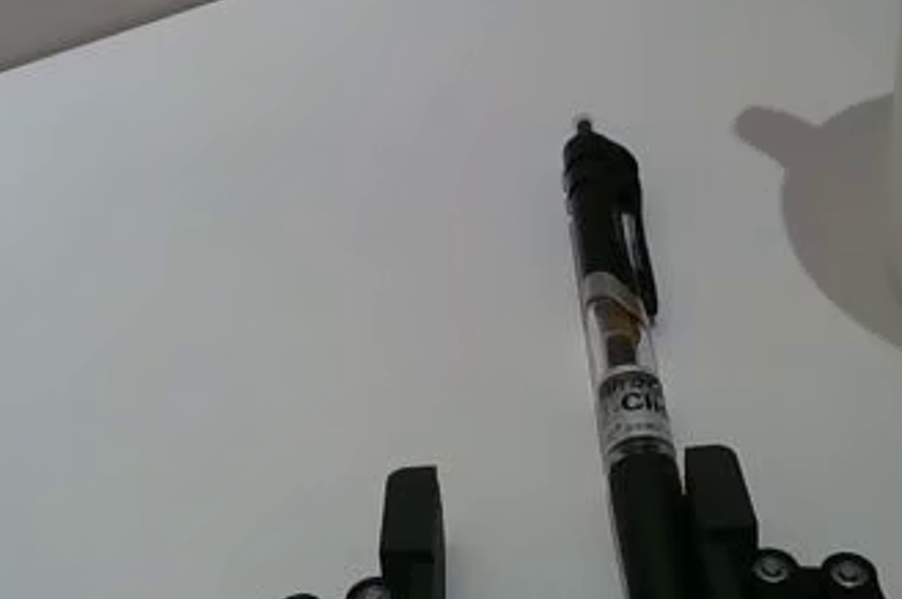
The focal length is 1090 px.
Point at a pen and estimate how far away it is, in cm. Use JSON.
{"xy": [603, 179], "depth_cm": 23.5}
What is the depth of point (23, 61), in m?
0.296
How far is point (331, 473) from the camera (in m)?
0.200
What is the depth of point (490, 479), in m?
0.199
